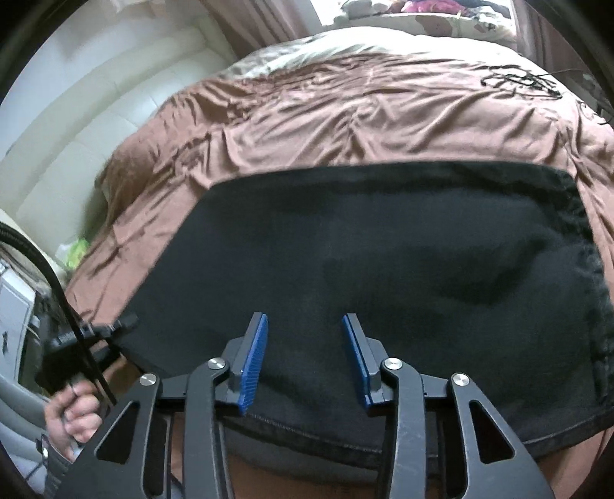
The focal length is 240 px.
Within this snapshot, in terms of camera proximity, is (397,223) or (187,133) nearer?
(397,223)

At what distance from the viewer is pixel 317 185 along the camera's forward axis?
234mm

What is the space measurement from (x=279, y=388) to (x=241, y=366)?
0.265 ft

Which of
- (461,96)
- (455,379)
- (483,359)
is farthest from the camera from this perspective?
(461,96)

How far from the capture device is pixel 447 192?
17.7cm

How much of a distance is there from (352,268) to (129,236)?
1.550ft

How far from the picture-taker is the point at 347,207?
210 mm

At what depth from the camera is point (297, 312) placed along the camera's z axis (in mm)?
172

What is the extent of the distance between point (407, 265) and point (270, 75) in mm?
830

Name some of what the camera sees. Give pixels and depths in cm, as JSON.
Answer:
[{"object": "brown blanket", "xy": [365, 115], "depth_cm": 31.5}, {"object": "black pants", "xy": [384, 269], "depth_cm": 16.6}]

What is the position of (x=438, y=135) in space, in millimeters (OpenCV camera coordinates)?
(175, -160, 246)

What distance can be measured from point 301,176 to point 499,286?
0.701 feet

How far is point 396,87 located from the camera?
34.6 centimetres

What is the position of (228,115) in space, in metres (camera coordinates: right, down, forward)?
(-0.203, -0.395, 0.556)

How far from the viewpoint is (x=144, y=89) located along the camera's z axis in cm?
75.0

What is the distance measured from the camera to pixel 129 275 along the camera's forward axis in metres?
0.326

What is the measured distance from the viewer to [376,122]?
0.295 m

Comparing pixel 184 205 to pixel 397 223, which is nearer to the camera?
pixel 397 223
